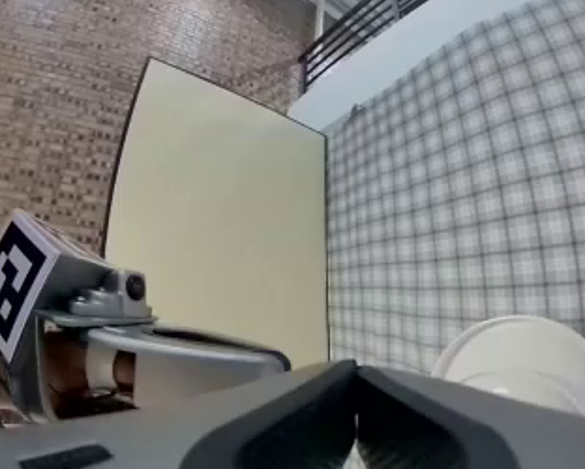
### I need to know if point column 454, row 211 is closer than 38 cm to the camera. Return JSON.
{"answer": false}

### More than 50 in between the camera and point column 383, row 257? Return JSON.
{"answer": false}

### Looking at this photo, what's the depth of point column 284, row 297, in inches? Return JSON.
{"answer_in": 44.9}

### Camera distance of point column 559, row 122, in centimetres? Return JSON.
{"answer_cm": 43.1}

